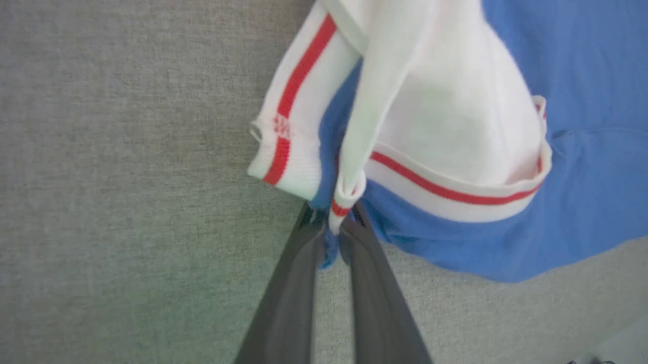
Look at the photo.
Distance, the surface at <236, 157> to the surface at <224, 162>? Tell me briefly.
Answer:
5 millimeters
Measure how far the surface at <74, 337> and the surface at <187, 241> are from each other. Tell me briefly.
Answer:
55 millimeters
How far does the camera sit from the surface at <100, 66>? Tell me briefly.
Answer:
Depth: 93 millimeters.
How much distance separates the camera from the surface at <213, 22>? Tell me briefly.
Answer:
That's 105 millimeters.
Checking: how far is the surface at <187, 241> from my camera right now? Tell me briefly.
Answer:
100 millimeters, roughly.
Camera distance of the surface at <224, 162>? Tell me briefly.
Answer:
Somewhere near 104 millimeters.
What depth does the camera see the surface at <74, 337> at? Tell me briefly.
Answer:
The camera is 89 millimeters from the surface at <74, 337>.
